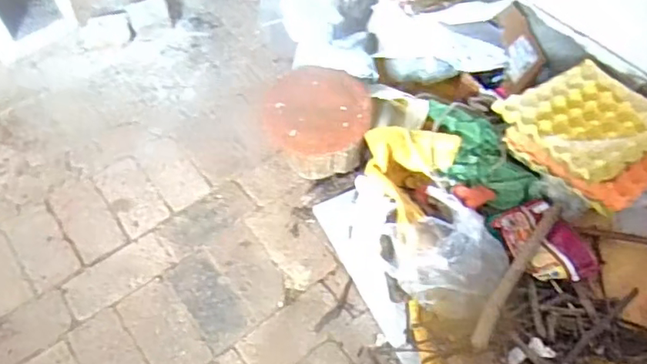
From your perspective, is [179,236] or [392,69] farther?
[392,69]

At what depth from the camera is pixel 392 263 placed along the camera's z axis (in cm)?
121.5

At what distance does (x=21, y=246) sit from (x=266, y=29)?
2.944 ft

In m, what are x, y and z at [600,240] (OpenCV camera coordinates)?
(0.620, 0.132, 1.263)

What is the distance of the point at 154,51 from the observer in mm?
1659

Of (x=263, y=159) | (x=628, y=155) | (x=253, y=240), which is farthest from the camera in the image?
(x=263, y=159)

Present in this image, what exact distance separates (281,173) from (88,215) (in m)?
0.470

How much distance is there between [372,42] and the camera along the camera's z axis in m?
1.536

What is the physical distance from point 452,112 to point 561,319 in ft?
1.659

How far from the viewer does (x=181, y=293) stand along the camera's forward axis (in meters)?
1.233

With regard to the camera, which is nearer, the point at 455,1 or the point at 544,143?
the point at 544,143

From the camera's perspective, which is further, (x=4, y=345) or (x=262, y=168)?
(x=262, y=168)

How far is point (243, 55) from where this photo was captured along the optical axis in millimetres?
1664

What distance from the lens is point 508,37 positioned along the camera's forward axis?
54.16 inches

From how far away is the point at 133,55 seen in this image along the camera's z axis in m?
1.644

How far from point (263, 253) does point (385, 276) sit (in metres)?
0.281

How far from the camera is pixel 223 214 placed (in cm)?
135.0

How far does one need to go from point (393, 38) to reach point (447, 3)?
195 millimetres

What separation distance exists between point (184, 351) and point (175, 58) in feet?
2.881

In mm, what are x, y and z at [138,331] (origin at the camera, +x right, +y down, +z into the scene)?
(-388, 313, 1181)

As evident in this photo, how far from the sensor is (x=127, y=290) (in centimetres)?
123.3

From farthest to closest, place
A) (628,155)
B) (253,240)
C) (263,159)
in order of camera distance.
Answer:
(263,159) > (253,240) > (628,155)

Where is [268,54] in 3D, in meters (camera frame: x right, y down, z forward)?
(-0.162, -0.375, 1.661)
